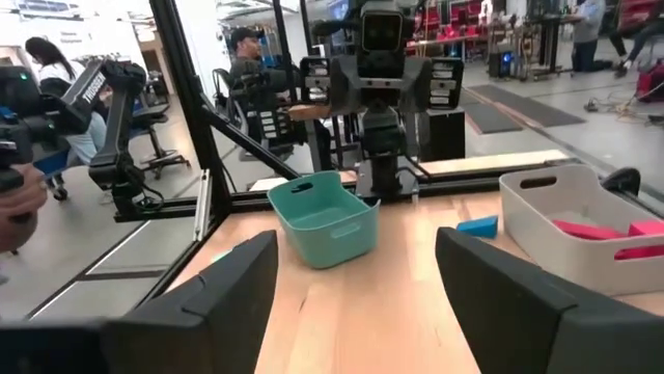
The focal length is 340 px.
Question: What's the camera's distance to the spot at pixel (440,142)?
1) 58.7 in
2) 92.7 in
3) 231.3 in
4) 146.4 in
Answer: 2

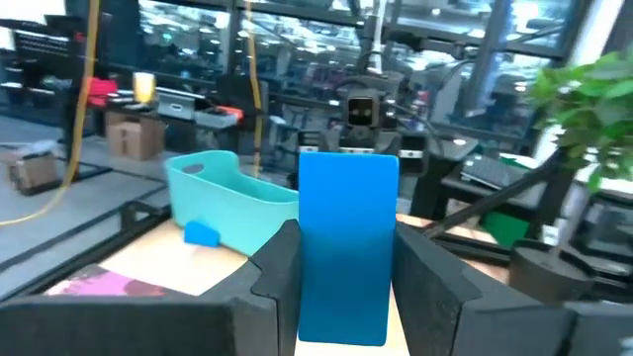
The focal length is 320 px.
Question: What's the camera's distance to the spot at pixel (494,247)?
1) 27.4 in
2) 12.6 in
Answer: 1

